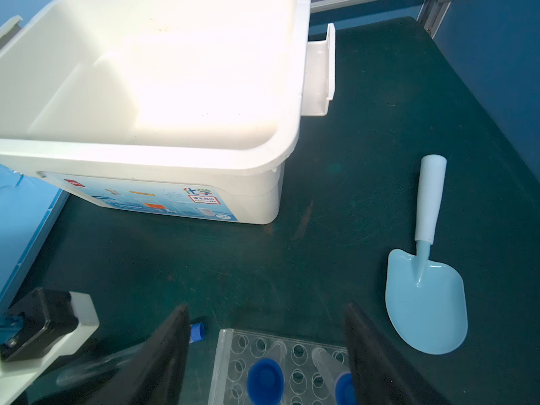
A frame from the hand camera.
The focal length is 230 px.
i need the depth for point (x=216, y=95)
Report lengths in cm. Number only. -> 35.5
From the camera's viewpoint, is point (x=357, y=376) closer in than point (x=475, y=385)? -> yes
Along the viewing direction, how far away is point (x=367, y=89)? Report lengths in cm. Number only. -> 37.7
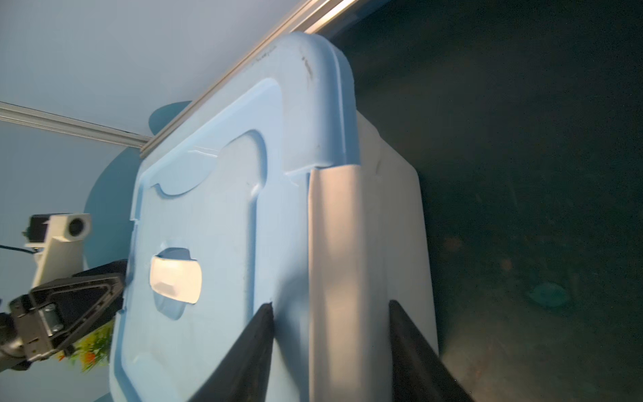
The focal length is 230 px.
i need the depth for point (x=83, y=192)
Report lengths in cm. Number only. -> 66.3
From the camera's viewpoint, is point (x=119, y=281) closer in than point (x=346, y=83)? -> no
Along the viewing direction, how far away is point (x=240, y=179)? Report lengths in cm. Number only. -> 13.3
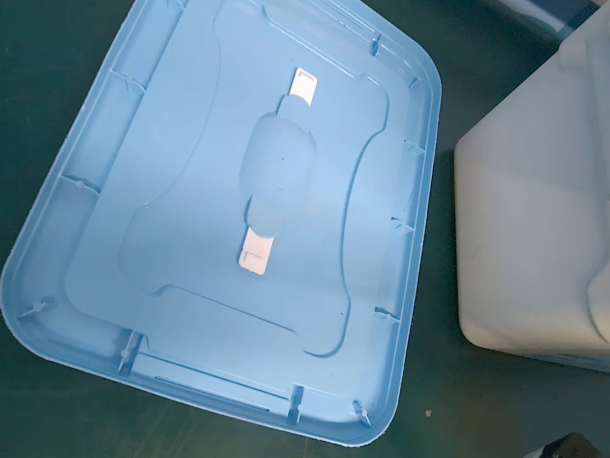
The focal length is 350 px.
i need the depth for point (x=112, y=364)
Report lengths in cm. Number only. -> 17.6
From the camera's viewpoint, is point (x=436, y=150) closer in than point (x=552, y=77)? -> no
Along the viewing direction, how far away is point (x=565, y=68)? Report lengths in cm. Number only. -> 25.8
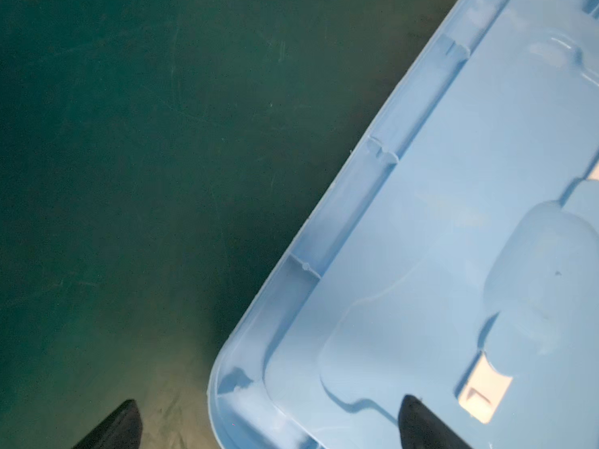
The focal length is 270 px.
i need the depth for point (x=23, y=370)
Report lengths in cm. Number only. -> 12.0
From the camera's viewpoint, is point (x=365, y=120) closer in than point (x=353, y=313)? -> no
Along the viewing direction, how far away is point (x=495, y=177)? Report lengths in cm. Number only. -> 16.8
